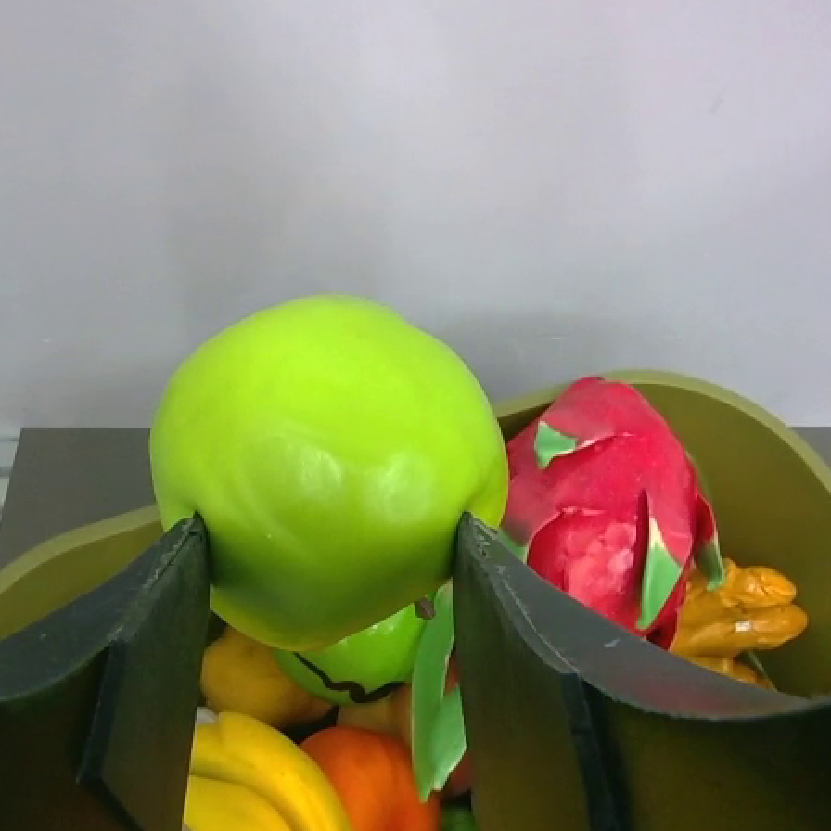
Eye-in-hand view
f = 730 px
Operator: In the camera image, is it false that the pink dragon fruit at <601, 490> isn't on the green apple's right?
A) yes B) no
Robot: A
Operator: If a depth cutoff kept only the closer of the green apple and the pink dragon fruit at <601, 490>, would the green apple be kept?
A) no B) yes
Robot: B
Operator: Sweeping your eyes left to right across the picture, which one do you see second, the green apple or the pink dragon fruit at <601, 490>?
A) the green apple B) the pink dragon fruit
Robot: B
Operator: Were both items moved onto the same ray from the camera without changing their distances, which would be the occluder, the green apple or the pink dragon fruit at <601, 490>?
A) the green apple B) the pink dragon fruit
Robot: A
